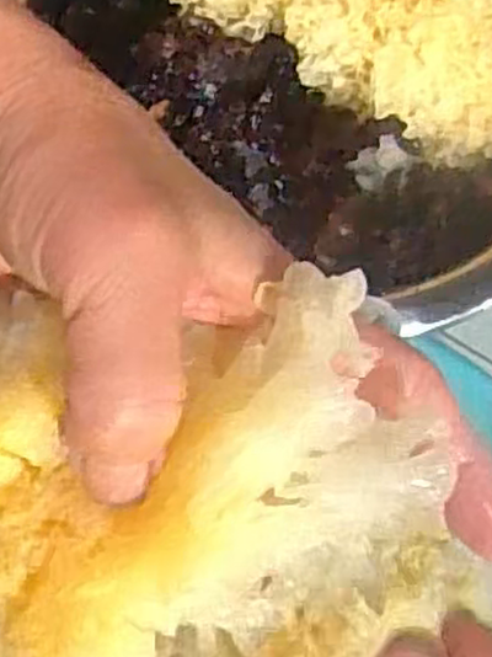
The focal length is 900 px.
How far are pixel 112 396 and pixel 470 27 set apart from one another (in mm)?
461

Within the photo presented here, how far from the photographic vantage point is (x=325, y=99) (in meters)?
0.60

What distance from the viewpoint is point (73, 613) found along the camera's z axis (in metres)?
0.19

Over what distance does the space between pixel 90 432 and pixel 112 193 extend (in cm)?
4.7

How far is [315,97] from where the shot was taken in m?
0.60

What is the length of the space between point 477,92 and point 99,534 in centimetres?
44.6

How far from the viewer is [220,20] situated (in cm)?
60.8

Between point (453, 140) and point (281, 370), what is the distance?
425 millimetres

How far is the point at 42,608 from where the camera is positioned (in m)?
0.20

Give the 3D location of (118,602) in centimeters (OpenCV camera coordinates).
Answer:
(-2.6, 5.4, 19.2)

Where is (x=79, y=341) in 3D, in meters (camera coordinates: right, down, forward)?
(-0.033, 0.002, 0.179)

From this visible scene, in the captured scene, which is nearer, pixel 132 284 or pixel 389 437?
pixel 132 284

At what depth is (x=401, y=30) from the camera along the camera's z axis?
0.57 m

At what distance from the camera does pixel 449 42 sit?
55.9 centimetres

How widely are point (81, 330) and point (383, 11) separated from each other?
1.525 ft

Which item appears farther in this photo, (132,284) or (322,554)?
(322,554)

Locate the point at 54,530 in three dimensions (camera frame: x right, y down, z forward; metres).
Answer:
(-0.041, 0.043, 0.204)

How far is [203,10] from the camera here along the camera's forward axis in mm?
603

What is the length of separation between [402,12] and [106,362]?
0.47 meters

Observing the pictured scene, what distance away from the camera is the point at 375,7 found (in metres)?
0.58

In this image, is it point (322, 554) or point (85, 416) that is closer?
point (85, 416)
